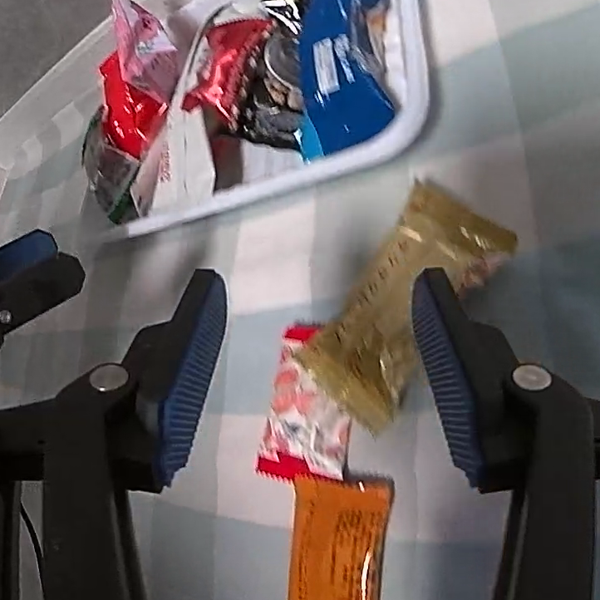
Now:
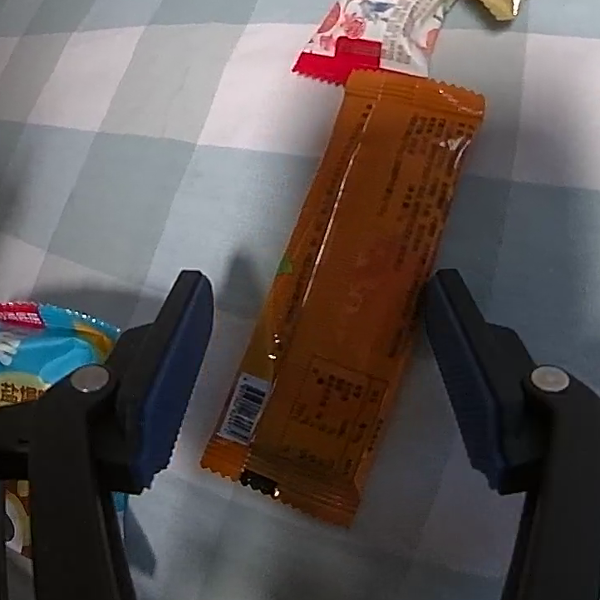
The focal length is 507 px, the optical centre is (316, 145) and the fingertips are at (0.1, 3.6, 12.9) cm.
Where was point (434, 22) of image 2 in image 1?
[340, 424]
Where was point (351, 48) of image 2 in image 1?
[287, 458]
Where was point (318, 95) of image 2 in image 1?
[278, 489]
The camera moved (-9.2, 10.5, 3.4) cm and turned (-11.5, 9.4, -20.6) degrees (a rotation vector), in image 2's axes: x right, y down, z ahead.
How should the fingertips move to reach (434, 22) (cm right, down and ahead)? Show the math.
In image 1: (340, 424)
Lens distortion: too large to triangulate
Depth by eye ≈ 16.0 cm
Right of the camera ≈ 3.9 cm
Down from the camera ≈ -4.1 cm
Offset = (right, down, depth) - fingertips = (3.9, -4.1, 16.0) - (0.1, 3.6, 12.9) = (3.8, -7.7, 3.1) cm
Between the fingers? no
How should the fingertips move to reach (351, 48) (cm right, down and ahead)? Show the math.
In image 1: (287, 458)
Lens distortion: too large to triangulate
Depth by eye ≈ 15.9 cm
Right of the camera = (x - centre x) × depth / focal length = (351 - 316) × 15.9 / 507 = 1.1 cm
Down from the camera = (y - centre y) × depth / focal length = (48 - 145) × 15.9 / 507 = -3.0 cm
Offset = (right, down, depth) - fingertips = (1.1, -3.0, 15.9) - (0.1, 3.6, 12.9) = (1.0, -6.6, 3.0) cm
Between the fingers? no
